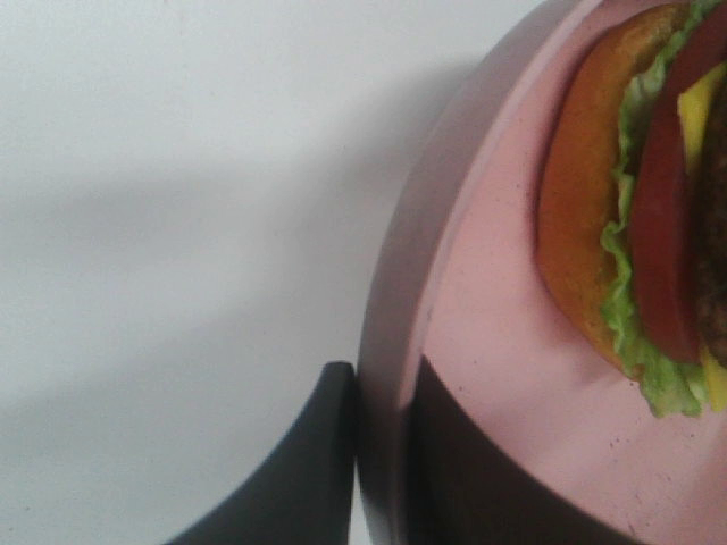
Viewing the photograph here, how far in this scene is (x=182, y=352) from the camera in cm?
20.0

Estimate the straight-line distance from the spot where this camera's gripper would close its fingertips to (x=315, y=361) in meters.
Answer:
0.111

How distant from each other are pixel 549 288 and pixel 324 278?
9.4 cm

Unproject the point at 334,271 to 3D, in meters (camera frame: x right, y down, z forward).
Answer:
(-0.012, 0.008, 0.220)

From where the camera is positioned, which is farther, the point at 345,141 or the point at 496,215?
the point at 345,141

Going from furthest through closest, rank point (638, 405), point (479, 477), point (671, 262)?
point (638, 405), point (671, 262), point (479, 477)

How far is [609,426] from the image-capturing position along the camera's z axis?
6.51 inches

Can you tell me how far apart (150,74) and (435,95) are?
10.4cm

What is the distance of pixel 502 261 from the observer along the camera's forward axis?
14.2cm

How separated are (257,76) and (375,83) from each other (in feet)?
0.145

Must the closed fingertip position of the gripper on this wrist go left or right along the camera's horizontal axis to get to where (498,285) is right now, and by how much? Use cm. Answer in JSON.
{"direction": "right", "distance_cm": 3.3}

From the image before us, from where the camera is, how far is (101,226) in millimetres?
175

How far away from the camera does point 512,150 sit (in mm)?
138

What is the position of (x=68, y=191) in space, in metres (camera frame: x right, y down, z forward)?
(-0.086, -0.018, 0.168)

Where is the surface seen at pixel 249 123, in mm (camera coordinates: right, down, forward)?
(-38, -42, 187)

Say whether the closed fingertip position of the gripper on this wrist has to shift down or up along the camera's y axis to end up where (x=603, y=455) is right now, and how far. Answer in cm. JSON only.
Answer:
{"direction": "down", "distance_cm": 2.7}

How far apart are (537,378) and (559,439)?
0.019 metres

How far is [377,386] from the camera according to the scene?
9.5 cm

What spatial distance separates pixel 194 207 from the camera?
18.7 cm

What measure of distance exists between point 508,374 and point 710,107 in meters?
0.076

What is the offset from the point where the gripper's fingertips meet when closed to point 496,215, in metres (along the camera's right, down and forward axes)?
(0.032, -0.040, 0.018)

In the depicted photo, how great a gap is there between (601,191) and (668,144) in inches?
0.68

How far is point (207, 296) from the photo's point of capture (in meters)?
0.198

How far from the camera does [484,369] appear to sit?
0.137m

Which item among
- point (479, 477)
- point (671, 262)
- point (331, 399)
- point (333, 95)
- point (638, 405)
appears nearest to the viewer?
point (479, 477)

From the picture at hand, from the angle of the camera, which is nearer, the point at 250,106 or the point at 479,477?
the point at 479,477
